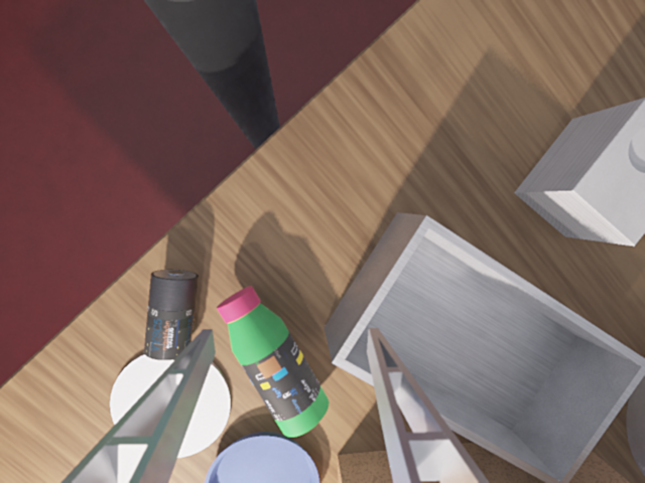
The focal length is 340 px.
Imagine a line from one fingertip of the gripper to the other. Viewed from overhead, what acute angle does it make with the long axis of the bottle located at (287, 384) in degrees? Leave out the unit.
61

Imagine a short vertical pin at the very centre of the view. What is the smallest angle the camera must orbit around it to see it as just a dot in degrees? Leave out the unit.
8

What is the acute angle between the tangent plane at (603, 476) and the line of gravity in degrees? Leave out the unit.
0

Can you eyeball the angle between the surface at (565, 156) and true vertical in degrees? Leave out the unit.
0

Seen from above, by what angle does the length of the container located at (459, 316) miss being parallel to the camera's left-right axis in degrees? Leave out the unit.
32

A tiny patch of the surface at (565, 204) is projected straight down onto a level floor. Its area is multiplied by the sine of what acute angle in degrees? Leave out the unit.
0

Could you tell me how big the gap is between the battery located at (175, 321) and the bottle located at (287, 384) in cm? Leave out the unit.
1.8

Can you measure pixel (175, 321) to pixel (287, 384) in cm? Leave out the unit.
9.3

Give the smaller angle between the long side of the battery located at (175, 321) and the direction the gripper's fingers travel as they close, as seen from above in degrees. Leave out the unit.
82

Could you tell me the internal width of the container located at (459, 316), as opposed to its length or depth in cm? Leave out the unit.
10.3

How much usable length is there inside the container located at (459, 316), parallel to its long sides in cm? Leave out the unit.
19.0

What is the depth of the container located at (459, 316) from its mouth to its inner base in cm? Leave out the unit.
5.7

